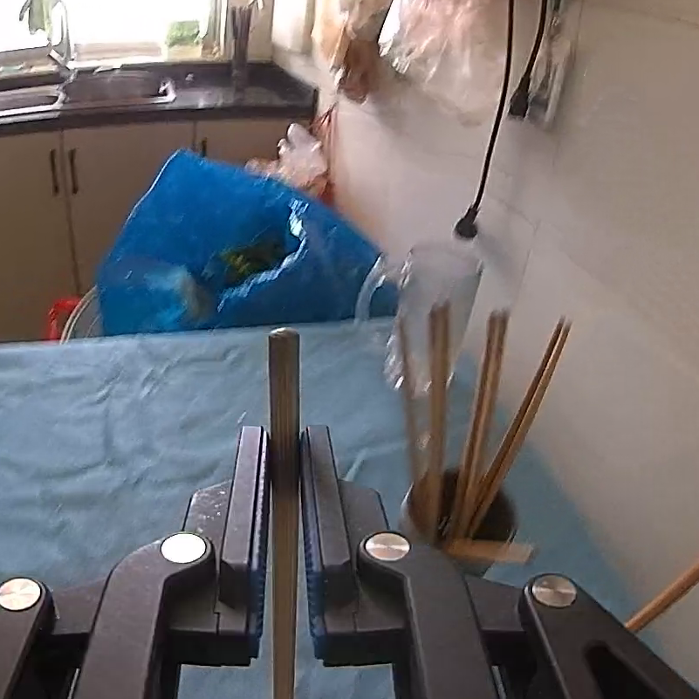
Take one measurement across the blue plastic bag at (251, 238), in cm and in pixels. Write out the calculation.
Actual size ≈ 39.7 cm
Edge pixels: (112, 245), (361, 233)
Size in pixels = √((361 - 112)² + (245 - 233)²) = 249 px
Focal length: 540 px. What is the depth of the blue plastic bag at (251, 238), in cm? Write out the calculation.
Depth = focal length × actual size / size in pixels = 540 × 39.7 / 249 = 86.1 cm
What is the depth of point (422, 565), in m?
0.07
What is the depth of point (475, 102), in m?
0.66
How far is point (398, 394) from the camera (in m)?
0.57
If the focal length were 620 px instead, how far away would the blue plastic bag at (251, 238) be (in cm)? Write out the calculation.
Depth = focal length × actual size / size in pixels = 620 × 39.7 / 249 = 98.9 cm
